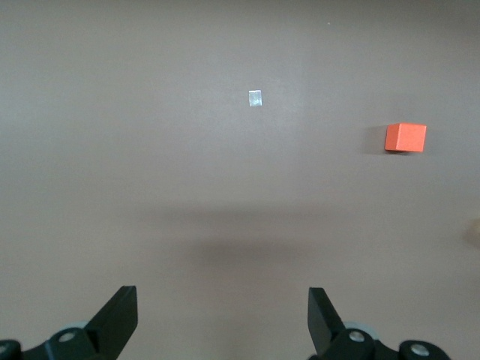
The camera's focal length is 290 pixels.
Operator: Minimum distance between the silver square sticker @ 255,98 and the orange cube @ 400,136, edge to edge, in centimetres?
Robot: 24.4
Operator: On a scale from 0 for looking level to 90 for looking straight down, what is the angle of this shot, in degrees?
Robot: 83
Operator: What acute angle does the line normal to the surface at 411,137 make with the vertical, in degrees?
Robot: 2
